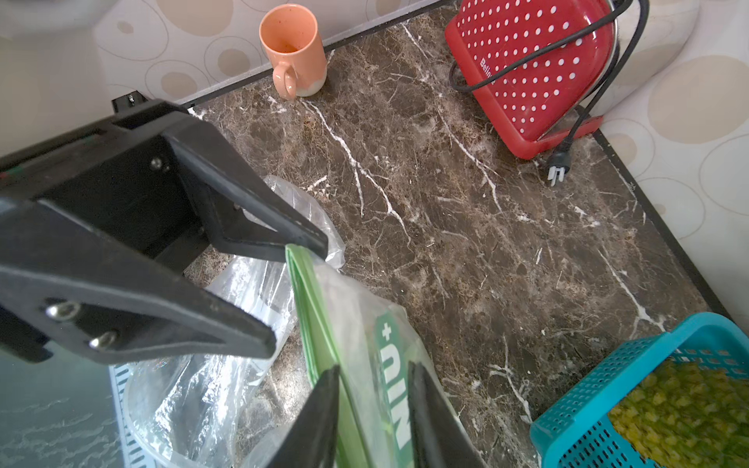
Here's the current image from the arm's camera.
Q1. To move the turquoise perforated plastic basket located at (575, 439) away from the middle of the image, do I slide it left or right?
A1. Right

Q2. Looking at a transparency of this image from its reverse side, is the turquoise perforated plastic basket located at (575, 439) to the left or right?
A2. Left

